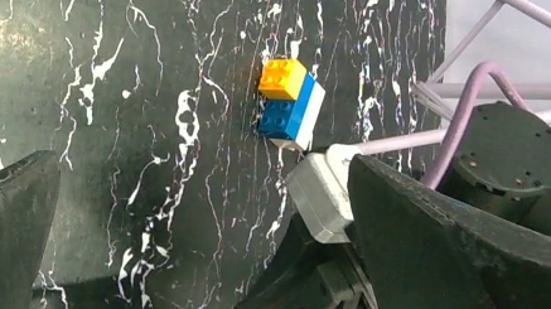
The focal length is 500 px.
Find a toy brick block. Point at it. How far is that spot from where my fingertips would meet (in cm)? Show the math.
Where the fingertips would meet: at (202, 164), depth ≈ 14.9 cm
Toy brick block: at (284, 75), depth ≈ 44.2 cm
Forward = object depth − fingertip depth = 44.2 − 14.9 = 29.3 cm
Right of the fingertips ≈ 6.9 cm
Down from the fingertips ≈ -4.4 cm
Straight-line distance = √(forward² + right² + down²) = √(29.3² + 6.9² + (-4.4)²) = 30.4 cm
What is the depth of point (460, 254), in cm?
8.4
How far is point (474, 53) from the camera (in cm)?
79.2
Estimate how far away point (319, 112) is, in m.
0.53
